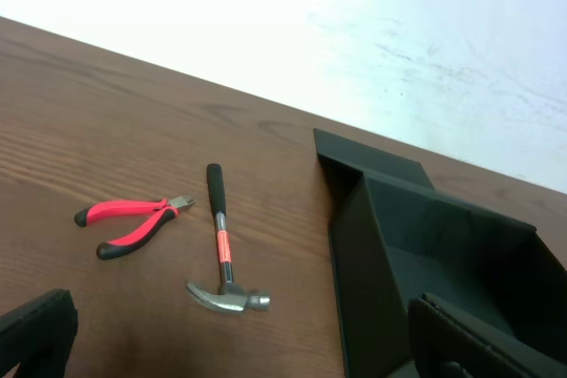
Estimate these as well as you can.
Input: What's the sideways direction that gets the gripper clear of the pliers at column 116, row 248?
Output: right
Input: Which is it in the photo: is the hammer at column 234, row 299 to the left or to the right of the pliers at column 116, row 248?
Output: right
